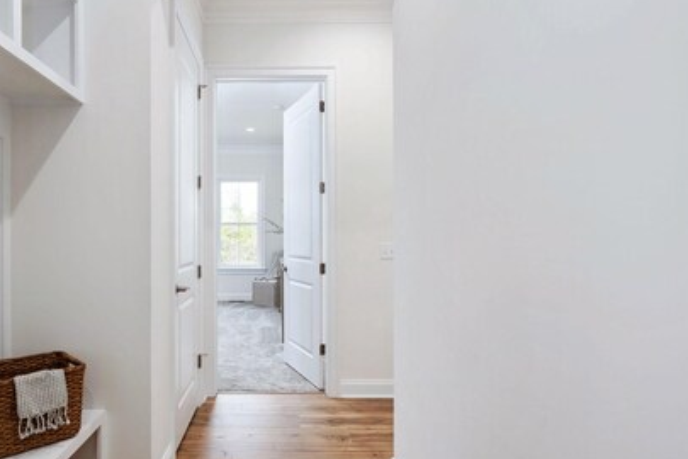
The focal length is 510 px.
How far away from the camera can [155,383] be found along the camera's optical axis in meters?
2.00

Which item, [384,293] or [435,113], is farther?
[384,293]

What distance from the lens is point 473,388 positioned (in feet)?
4.63

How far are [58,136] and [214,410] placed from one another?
197cm

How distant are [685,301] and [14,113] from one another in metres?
2.16

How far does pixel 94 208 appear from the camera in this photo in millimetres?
1923

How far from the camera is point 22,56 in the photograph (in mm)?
1429

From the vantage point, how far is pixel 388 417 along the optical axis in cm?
316

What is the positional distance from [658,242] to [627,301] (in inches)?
4.3

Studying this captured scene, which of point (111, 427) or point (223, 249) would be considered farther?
point (223, 249)

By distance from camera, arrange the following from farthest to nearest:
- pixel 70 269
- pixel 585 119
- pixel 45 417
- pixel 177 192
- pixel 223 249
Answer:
pixel 223 249, pixel 177 192, pixel 70 269, pixel 45 417, pixel 585 119

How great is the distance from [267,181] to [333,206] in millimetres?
5515

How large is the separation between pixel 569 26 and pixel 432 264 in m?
0.94

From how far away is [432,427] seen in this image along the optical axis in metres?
1.75

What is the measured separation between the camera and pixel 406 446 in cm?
210

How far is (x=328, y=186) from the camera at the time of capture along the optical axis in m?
3.57

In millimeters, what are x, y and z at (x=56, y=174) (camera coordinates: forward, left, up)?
(1903, 1156, 223)

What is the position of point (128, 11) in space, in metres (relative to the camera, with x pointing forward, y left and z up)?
(1.96, 0.87, 0.88)

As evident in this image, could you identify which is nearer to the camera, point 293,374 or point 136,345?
point 136,345

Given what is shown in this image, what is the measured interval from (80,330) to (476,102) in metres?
1.66

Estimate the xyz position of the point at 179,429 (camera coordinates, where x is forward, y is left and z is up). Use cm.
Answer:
(253, 87, -105)

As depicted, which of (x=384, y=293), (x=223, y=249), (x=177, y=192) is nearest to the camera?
(x=177, y=192)

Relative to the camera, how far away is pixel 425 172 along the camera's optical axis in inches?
73.4
